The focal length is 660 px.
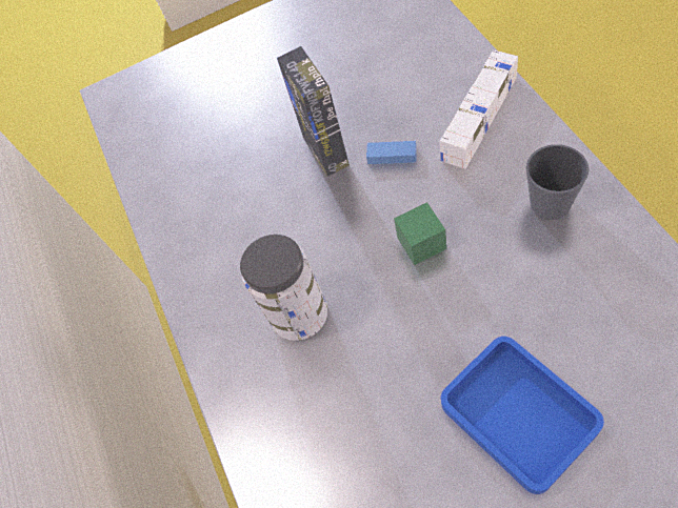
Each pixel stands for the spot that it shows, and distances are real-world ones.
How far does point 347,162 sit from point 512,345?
371mm

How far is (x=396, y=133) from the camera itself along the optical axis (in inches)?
39.51

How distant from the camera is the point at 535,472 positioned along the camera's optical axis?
28.50 inches

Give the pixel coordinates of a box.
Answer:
[314, 109]

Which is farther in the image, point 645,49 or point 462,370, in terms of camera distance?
point 645,49

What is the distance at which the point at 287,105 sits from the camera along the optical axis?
1.070 metres

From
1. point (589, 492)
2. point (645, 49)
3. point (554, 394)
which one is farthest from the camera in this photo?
point (645, 49)

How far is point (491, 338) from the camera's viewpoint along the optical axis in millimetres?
814

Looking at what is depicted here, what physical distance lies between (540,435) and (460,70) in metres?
0.585

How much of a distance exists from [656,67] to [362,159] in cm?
119.5

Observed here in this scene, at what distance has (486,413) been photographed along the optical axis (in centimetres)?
76.6

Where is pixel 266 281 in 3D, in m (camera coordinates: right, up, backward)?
(-0.081, -0.031, -0.737)

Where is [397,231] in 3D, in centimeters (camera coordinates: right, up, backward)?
(7.9, 3.0, -88.8)

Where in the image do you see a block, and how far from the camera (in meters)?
[420,232], 0.849 meters

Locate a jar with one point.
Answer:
(283, 286)

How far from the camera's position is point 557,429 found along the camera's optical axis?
2.437 feet

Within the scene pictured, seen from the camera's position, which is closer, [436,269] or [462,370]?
[462,370]

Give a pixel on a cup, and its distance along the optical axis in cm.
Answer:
(555, 176), 88.5 cm

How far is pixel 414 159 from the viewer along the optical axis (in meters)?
0.963

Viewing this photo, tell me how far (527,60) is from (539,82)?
90mm

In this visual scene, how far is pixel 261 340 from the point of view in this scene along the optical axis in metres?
0.868
